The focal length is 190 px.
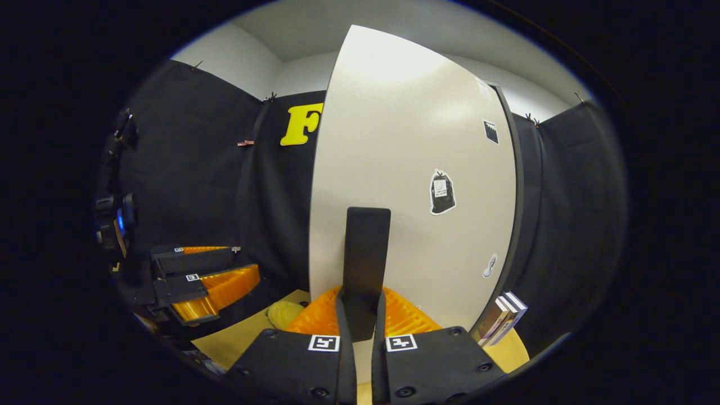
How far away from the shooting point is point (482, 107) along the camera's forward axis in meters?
0.157

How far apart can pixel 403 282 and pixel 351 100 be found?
0.210 meters

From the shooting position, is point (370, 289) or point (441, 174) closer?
point (370, 289)

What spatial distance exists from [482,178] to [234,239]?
1084mm

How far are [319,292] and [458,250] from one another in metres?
0.136

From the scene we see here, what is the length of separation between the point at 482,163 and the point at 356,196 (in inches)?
5.46

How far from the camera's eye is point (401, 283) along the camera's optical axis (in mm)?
146

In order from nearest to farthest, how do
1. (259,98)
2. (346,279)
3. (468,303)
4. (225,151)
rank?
1. (346,279)
2. (468,303)
3. (225,151)
4. (259,98)

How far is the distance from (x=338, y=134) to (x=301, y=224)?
72.8cm

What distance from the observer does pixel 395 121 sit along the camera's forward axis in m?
0.156

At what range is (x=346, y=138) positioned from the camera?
155 millimetres

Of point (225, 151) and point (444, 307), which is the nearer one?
point (444, 307)

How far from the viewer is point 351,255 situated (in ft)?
0.392

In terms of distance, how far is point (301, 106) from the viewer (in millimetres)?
820

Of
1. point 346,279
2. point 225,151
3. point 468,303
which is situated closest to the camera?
point 346,279

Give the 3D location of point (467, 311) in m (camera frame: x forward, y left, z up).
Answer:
(0.139, -0.117, -0.131)

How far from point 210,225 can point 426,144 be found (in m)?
0.980

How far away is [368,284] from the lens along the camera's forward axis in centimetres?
11.9

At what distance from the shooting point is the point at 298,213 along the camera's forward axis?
2.675 feet

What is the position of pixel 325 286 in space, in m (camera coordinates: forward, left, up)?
(0.140, 0.030, -0.078)

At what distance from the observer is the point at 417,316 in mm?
86

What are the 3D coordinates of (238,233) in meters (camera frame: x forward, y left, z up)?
(0.833, 0.691, -0.171)

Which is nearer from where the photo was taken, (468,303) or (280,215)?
(468,303)
